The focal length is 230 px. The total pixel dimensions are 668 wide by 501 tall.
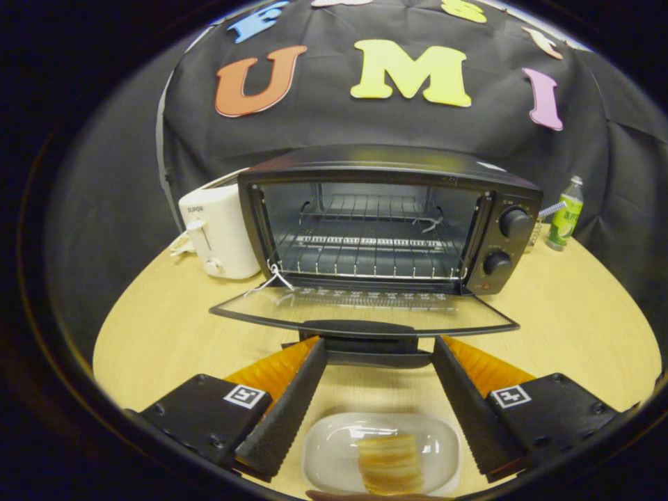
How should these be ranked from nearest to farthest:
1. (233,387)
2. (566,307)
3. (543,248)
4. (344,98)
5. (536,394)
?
(536,394)
(233,387)
(566,307)
(543,248)
(344,98)

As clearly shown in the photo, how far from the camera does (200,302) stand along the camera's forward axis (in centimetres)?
31.6

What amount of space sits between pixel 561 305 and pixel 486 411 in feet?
1.112

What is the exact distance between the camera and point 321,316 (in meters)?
0.276

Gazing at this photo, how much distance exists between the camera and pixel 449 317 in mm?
247

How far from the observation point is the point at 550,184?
47.1cm

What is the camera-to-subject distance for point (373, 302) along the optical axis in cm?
28.9

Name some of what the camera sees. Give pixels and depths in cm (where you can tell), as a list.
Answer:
- black toaster oven [390, 216]
- round wooden table [571, 320]: 18.0 cm
- white string [275, 275]
- white pop-up toaster [218, 233]: 29.3 cm
- wire rack [366, 247]
- white oval dish [335, 452]

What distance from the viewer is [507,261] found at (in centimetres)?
20.3

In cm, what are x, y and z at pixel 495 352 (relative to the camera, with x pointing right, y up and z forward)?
(17.8, -13.6, 18.7)

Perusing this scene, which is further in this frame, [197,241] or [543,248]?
[543,248]

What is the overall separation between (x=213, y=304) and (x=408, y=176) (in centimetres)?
32.8

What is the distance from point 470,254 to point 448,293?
74 mm

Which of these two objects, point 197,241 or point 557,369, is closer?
point 557,369

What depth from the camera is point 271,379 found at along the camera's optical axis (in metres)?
0.092

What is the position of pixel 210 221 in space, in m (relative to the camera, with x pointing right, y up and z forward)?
(-0.174, 0.046, 0.282)

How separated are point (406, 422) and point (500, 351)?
0.475 ft

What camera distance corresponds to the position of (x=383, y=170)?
188mm
